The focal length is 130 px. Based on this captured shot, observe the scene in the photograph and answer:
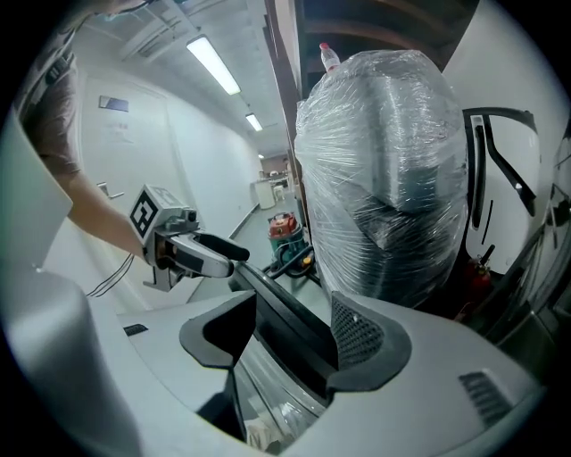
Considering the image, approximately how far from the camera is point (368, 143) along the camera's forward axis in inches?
9.95

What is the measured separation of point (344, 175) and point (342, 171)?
0.01 meters

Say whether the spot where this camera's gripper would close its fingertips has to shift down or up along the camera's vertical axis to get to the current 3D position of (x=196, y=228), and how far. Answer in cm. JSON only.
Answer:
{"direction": "up", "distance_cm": 5.4}

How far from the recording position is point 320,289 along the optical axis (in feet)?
3.04

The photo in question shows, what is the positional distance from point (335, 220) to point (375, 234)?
0.447 ft

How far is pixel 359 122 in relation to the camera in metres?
0.24

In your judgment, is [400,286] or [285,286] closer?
[400,286]

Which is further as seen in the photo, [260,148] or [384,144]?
[260,148]

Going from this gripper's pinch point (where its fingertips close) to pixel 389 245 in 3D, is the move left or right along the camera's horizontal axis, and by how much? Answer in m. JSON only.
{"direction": "right", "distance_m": 0.241}

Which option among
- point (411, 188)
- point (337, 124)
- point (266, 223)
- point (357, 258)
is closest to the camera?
point (411, 188)

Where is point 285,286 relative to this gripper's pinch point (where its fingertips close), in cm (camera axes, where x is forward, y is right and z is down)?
(91.0, -4.8, 41.0)

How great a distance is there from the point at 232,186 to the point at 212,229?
1207mm

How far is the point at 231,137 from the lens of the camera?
265.0cm

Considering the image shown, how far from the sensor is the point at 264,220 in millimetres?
2654

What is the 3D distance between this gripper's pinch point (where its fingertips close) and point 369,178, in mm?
308

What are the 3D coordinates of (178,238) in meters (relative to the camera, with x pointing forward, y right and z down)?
(0.155, -0.157, 0.014)

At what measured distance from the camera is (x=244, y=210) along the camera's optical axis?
2.90 meters

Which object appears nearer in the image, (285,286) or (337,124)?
(337,124)

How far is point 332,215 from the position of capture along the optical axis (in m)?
0.42

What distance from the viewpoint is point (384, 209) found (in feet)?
0.90

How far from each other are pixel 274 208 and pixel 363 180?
3177mm

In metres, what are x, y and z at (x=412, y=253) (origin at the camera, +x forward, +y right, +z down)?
(0.272, 0.306, 0.062)

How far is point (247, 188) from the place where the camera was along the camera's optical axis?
10.871 feet

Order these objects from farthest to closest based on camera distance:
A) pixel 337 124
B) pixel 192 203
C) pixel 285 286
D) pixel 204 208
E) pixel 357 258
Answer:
1. pixel 204 208
2. pixel 192 203
3. pixel 285 286
4. pixel 357 258
5. pixel 337 124

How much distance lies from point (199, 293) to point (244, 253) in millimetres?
1353

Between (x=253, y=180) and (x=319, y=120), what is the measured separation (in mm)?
3960

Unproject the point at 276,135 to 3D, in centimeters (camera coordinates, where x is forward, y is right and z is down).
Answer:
(410.7, -55.0, -323.5)
